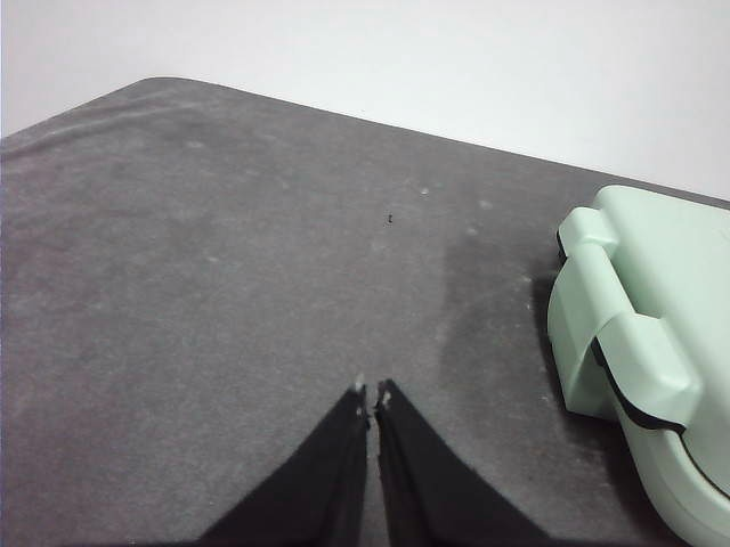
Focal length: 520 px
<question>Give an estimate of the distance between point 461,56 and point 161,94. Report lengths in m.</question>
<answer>0.379 m</answer>
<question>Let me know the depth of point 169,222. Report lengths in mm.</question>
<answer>400 mm</answer>
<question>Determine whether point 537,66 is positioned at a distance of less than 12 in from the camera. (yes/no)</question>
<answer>no</answer>
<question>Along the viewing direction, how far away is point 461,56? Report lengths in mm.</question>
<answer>649 mm</answer>
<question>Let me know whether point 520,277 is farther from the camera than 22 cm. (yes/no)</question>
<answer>yes</answer>
